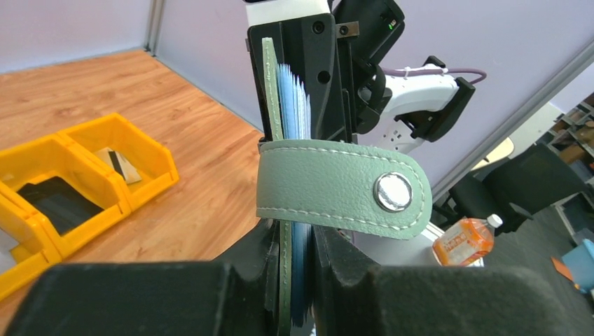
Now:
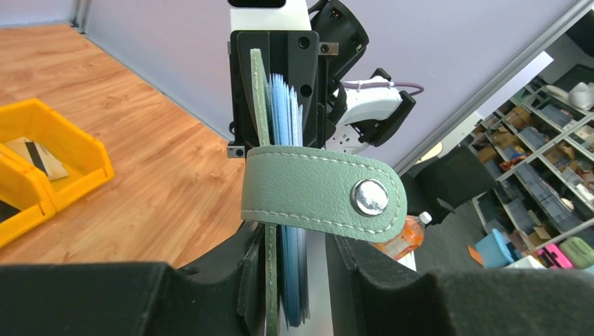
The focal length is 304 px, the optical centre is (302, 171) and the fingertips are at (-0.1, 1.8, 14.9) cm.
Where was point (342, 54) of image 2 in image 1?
[373, 35]
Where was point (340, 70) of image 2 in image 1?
[376, 51]
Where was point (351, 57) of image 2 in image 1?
[386, 36]
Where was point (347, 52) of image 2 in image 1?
[380, 32]
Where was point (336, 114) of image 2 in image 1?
[376, 102]
